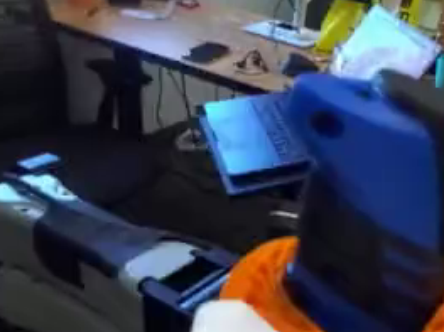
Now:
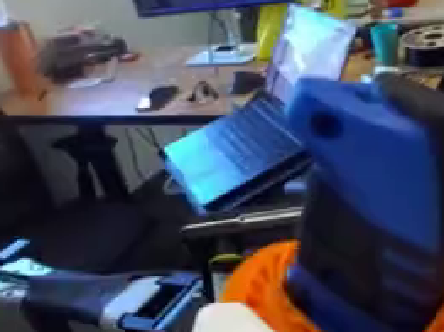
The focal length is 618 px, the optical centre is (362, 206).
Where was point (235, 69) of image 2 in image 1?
[292, 50]
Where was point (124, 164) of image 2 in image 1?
[147, 104]
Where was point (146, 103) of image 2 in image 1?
[191, 53]
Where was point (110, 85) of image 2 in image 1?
[163, 24]
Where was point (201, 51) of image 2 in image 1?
[262, 21]
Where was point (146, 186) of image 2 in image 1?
[161, 132]
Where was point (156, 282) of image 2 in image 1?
[190, 252]
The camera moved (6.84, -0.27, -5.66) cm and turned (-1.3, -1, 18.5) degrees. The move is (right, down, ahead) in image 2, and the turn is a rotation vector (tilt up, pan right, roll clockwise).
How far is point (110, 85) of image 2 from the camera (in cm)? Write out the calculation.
In image 1: (163, 24)
Lens distortion: small
Corrected for the turn = (163, 24) rotated by (1.3, 1, -18.5) degrees = (124, 81)
Shift in x = 124 - 110 = 14 px
Pixels from centre = 124 - 362 = -238 px
Depth = (focal length · move right - pixels from centre · move ahead) / shift = (618 · 6.84 - (-238) · (-5.66)) / 14 = (4227.12 - 1347.08) / 14 = 2880.04 / 14 = 205.7 cm
